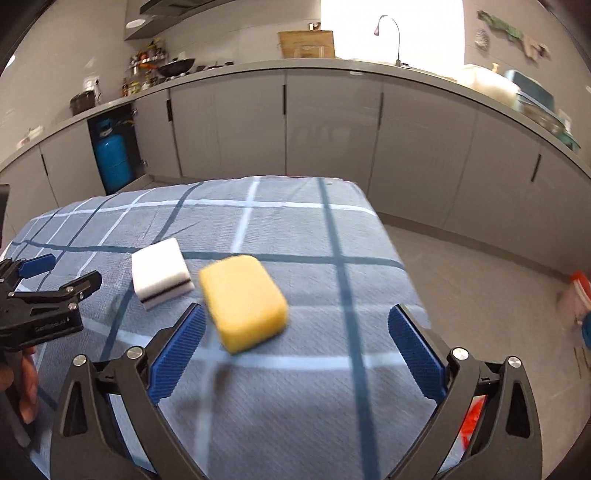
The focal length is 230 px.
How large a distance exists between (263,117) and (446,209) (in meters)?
0.995

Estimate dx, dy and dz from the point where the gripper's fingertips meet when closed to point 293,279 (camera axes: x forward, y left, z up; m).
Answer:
(0.078, 0.004, 0.003)

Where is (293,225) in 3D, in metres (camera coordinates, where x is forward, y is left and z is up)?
(0.273, 0.003, 0.021)

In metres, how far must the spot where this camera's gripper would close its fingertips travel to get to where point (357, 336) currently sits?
0.067

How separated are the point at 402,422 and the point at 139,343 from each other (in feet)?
0.691

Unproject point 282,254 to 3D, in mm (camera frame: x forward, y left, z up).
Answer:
(234, 14, -12)

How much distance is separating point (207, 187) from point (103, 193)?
1.539m

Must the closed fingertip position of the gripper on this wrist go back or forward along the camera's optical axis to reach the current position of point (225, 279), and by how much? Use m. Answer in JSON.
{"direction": "forward", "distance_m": 0.036}

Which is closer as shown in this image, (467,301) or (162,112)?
(467,301)

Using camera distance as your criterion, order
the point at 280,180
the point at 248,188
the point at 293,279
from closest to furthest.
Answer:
1. the point at 293,279
2. the point at 248,188
3. the point at 280,180

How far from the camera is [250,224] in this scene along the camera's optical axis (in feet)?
0.897

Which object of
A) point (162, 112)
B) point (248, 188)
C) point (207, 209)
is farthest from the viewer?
point (162, 112)

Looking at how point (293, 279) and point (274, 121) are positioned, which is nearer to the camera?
point (293, 279)

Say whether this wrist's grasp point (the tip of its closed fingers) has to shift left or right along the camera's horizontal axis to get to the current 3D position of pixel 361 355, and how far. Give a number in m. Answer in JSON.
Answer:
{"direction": "right", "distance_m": 0.047}

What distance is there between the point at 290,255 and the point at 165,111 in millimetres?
1514

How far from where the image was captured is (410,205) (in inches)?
39.03

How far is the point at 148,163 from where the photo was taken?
149.1 centimetres

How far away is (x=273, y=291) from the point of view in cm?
16.1

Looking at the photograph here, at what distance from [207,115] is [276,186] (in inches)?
42.42

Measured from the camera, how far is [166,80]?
1.173 m

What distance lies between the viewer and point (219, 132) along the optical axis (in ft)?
3.689

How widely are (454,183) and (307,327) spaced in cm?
102.2

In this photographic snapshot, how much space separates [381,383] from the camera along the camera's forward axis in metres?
0.131

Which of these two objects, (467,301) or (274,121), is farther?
(274,121)

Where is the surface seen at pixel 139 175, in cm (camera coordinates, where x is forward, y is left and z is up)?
(156.3, 134.1, 57.6)

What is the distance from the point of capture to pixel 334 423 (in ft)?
0.365

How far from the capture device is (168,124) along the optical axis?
119.3 cm
